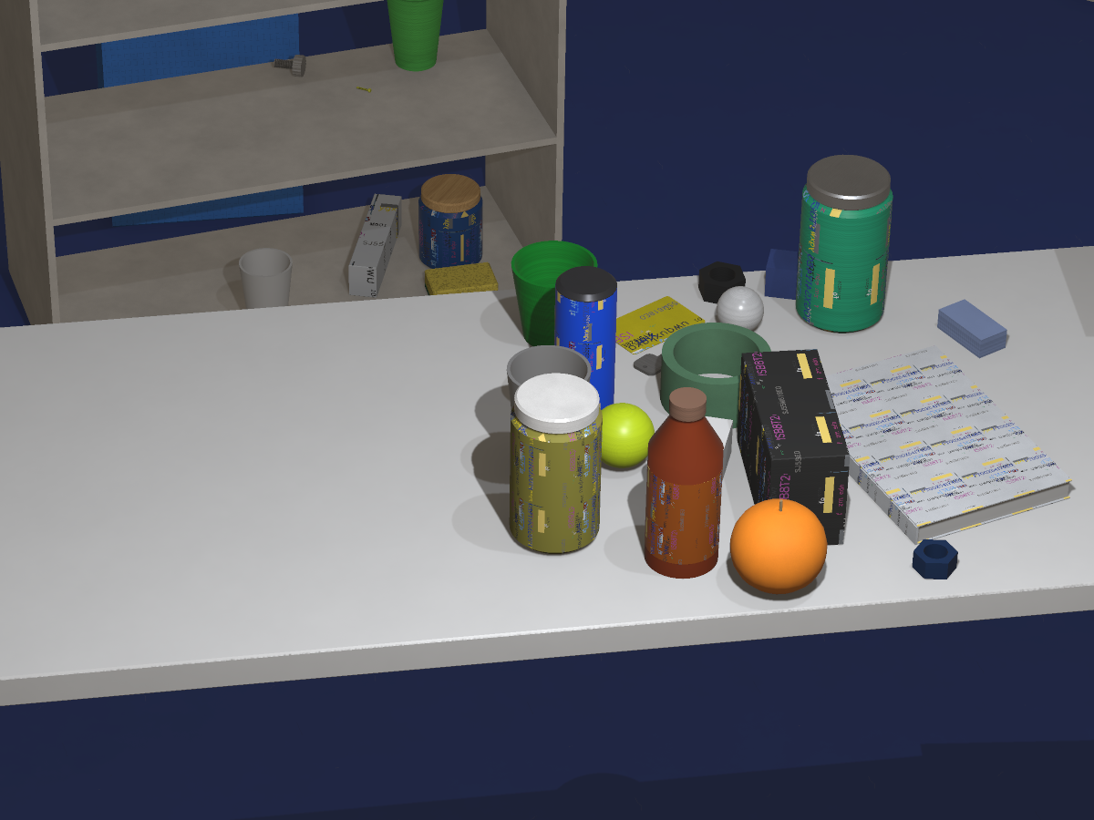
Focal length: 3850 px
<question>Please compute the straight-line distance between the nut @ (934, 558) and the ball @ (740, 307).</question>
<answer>about 0.4 meters</answer>
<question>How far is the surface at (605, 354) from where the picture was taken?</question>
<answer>about 3.3 meters</answer>
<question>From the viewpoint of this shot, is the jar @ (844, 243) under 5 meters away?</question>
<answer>yes</answer>
